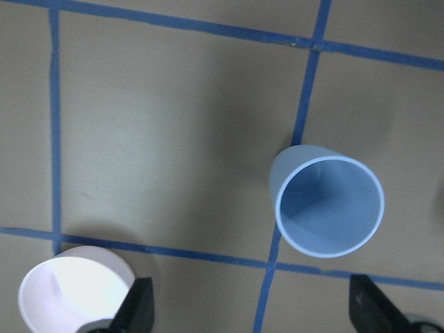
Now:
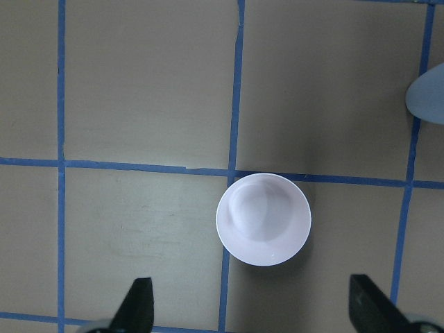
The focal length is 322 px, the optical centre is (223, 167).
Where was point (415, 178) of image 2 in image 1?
[278, 260]
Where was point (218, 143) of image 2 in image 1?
[37, 200]
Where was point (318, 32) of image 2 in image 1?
[165, 72]
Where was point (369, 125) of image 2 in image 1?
[227, 195]
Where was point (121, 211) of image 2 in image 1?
out of view
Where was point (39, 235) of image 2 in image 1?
out of view
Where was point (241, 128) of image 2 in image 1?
[66, 185]
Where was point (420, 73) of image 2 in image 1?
[295, 137]
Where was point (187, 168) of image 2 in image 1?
[1, 227]
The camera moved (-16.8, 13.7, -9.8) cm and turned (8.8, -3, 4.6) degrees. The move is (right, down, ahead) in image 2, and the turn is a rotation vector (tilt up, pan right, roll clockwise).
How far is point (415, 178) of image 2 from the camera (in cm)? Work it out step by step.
Match in image 1: (278, 260)
Lens distortion: small
Without the rotation = (278, 260) rotated by (-8.8, 3, -4.6) degrees = (309, 312)
Parallax in y = 312 - 178 = 134 px
Pixels from centre = 312 - 167 = 145 px
Depth = (focal length * move down - pixels from centre * move ahead) / parallax = (322 * 13.7 - 145 * (-9.8)) / 134 = (4411.4 - (-1421)) / 134 = 5832.4 / 134 = 43.5 cm
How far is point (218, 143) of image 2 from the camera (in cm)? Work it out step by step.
Match in image 1: (37, 200)
Lens distortion: small
Without the rotation = (37, 200) rotated by (-8.8, 3, -4.6) degrees = (59, 264)
Parallax in x = 59 - 218 = -159 px
Pixels from centre = 59 - 223 = -164 px
Depth = (focal length * move right - pixels from centre * move ahead) / parallax = (322 * (-16.8) - (-164) * (-9.8)) / (-159) = (-5409.6 - 1607.2) / (-159) = -7016.8 / (-159) = 44.1 cm
